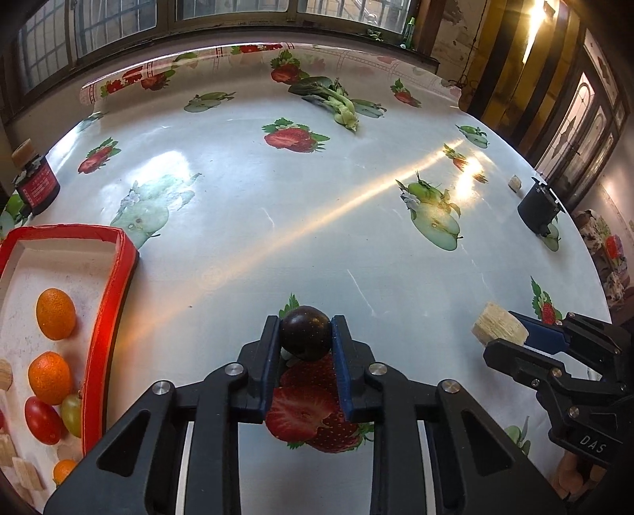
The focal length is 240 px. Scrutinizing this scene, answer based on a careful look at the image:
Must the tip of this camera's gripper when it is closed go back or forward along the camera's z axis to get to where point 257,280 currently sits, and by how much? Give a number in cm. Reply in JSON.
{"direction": "forward", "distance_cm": 2.3}

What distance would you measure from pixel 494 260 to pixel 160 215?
1.024 ft

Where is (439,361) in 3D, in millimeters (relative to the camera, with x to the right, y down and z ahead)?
(90, 67, 134)

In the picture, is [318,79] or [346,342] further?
[318,79]

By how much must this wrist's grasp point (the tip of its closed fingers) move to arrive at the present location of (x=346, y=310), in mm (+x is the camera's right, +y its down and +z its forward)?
(26, -3, 18)

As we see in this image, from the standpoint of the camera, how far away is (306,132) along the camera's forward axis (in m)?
0.267

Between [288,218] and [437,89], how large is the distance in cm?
58.5

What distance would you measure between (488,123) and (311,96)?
123.3 cm

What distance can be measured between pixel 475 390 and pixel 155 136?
1.385 ft

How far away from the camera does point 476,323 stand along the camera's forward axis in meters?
0.115

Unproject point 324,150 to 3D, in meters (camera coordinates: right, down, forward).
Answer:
(0.022, -0.119, 0.247)

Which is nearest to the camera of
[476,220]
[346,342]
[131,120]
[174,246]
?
[346,342]

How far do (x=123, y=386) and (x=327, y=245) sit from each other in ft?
0.551

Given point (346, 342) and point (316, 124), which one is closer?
point (346, 342)

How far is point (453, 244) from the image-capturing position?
19.4cm

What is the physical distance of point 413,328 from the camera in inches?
5.75

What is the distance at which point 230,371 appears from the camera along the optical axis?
7.7cm

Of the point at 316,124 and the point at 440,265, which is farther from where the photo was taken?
the point at 316,124

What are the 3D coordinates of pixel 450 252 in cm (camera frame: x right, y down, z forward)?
(12.9, -0.7, 18.8)

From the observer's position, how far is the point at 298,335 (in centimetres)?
11.1

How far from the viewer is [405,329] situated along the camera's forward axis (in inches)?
5.71

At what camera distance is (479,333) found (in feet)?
0.375

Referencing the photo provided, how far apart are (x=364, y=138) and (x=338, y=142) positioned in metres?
0.044

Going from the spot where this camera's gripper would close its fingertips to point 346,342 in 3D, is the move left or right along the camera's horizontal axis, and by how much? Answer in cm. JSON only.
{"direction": "right", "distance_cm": 1.8}

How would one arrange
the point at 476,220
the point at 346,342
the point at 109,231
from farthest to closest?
the point at 476,220, the point at 109,231, the point at 346,342

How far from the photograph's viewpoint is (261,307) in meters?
0.143

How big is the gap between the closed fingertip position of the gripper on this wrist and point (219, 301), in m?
0.054
